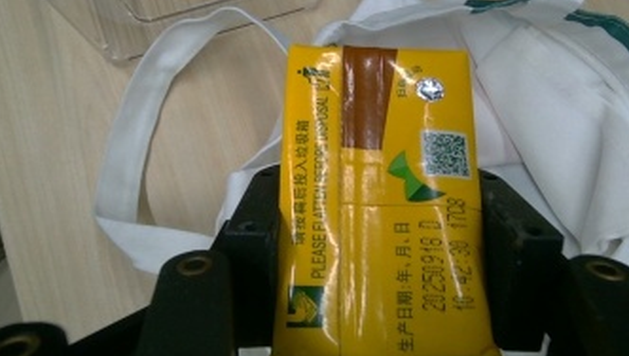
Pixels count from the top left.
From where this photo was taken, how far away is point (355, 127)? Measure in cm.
It's about 8.3cm away.
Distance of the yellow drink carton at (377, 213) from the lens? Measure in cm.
It's 7.9cm away.
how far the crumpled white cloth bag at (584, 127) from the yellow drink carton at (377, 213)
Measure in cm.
Approximately 22.0cm.
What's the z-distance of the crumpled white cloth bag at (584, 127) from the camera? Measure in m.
Looks like 0.237m.
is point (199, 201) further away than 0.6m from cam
no
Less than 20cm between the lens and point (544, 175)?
no
